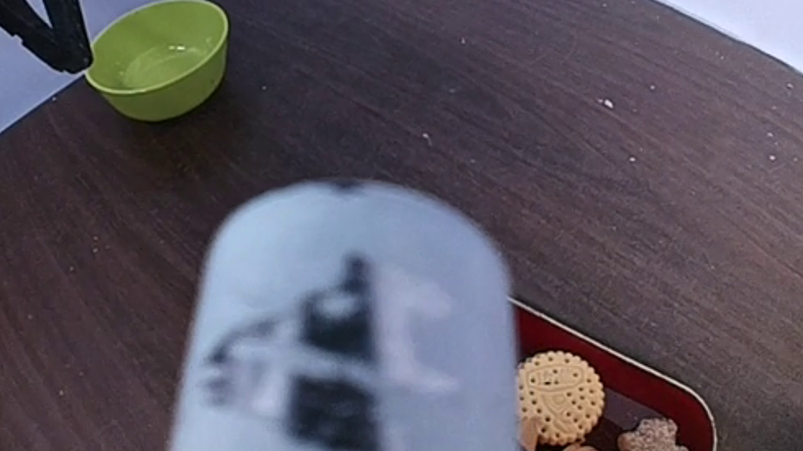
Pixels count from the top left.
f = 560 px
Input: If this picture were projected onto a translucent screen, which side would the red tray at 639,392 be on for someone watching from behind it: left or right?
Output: left
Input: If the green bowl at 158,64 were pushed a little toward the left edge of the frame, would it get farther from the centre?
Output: yes
